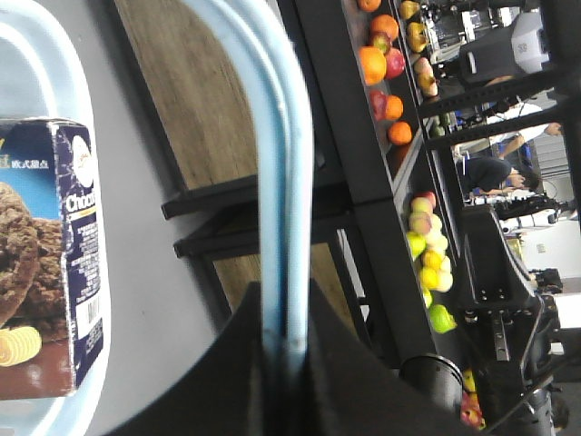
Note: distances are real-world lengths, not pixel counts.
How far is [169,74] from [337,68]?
52.1 cm

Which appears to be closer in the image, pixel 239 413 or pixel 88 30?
pixel 239 413

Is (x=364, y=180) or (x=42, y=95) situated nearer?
(x=42, y=95)

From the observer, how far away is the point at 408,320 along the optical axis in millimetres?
1189

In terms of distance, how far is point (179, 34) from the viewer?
1.233 m

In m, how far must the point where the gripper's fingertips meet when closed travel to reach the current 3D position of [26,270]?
0.126

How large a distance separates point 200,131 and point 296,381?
126.8cm

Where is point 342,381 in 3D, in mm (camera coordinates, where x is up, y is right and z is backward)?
(-31, 11, -76)

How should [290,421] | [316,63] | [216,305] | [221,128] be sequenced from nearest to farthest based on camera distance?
[290,421] < [316,63] < [221,128] < [216,305]

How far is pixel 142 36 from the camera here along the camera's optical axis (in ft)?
4.208

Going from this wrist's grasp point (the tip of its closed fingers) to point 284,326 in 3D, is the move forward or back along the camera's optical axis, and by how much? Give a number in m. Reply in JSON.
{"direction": "back", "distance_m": 0.031}

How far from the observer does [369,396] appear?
71mm

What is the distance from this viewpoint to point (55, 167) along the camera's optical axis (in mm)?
187

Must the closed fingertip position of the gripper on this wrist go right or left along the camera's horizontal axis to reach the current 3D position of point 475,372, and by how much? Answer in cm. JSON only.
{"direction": "right", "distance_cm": 15.1}

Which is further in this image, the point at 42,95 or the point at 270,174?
the point at 42,95

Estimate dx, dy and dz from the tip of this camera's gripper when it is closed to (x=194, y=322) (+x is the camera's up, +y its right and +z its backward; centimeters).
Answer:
(-37.9, -28.0, -136.5)

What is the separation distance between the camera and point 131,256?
4.281 feet

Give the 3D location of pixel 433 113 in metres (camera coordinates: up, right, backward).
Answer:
(0.310, 0.565, -1.653)

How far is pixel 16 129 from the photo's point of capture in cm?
18.5

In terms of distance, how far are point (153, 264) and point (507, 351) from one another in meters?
1.183

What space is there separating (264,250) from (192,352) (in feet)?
4.832

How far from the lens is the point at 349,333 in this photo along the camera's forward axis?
0.094 m

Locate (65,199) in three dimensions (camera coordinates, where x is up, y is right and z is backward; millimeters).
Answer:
(0, -91, -192)

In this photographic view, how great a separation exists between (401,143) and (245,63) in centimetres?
143.3

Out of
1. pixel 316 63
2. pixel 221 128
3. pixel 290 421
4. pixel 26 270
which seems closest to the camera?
pixel 290 421

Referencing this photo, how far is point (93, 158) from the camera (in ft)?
0.716

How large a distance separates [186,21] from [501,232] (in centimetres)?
108.7
